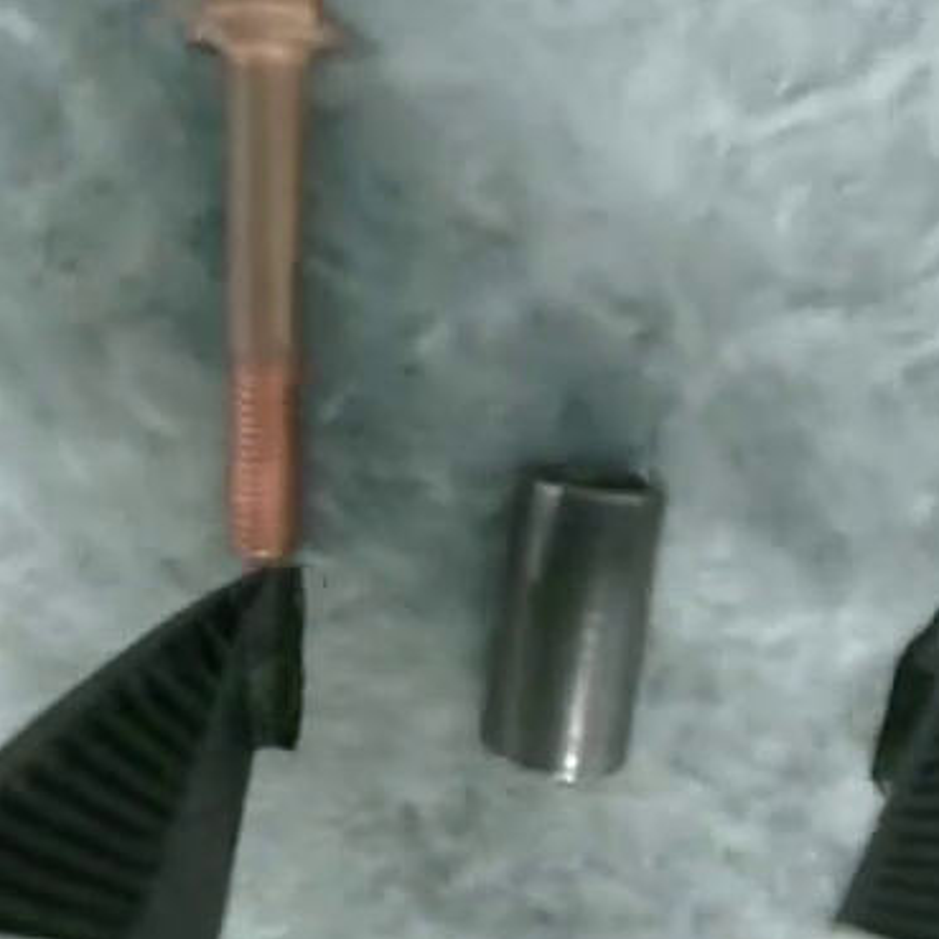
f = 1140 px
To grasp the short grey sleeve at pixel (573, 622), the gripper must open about 0.7 in.
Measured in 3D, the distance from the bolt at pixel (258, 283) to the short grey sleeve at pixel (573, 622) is 2.1 in.
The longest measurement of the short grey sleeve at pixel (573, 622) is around 1.3 in.
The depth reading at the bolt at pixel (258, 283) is 5.4 in.
